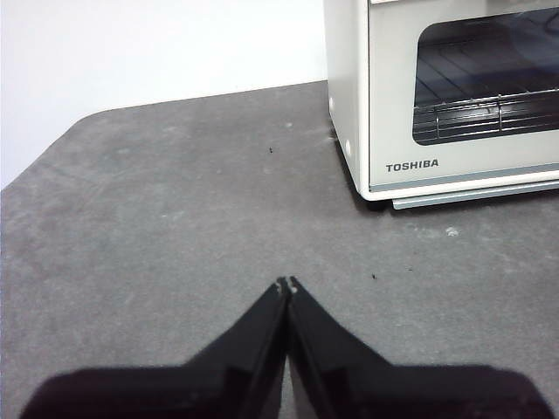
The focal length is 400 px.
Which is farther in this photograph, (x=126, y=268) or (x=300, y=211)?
(x=300, y=211)

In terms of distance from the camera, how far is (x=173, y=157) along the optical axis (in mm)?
521

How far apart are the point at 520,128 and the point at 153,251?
12.46 inches

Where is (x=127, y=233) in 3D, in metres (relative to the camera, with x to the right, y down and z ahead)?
(-0.153, 0.023, 0.383)

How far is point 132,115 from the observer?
0.693 meters

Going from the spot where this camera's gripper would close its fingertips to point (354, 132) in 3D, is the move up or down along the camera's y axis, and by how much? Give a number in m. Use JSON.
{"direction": "up", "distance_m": 0.092}

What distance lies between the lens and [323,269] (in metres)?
0.307

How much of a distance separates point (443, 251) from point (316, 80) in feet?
1.664

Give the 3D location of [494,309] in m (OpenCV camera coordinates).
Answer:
(0.134, 0.064, 0.256)

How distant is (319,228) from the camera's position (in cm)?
35.2

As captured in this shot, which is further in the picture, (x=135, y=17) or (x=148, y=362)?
(x=135, y=17)

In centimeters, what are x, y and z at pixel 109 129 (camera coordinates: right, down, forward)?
(-28.6, -13.0, 64.6)

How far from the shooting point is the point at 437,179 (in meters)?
0.325

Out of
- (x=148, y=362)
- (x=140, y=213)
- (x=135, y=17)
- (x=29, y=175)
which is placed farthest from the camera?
(x=135, y=17)

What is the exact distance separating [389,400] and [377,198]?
0.289m

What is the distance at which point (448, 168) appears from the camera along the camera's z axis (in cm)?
31.9

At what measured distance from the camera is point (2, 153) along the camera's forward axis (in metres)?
0.747

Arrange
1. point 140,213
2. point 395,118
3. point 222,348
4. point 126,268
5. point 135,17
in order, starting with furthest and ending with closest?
point 135,17 → point 140,213 → point 126,268 → point 395,118 → point 222,348

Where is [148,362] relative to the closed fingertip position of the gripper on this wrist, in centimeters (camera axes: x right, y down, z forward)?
(-9.0, 6.9, 13.3)

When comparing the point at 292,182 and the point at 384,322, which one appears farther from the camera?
the point at 292,182

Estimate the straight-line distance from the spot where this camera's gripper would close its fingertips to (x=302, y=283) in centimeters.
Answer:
17.7

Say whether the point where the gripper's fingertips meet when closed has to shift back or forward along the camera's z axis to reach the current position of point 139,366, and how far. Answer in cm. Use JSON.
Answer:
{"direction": "forward", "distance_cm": 13.2}

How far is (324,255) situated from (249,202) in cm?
11.7

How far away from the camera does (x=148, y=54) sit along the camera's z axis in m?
0.680

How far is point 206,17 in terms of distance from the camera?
65.5cm

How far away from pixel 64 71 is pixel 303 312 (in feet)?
2.444

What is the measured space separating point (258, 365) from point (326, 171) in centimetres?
37.0
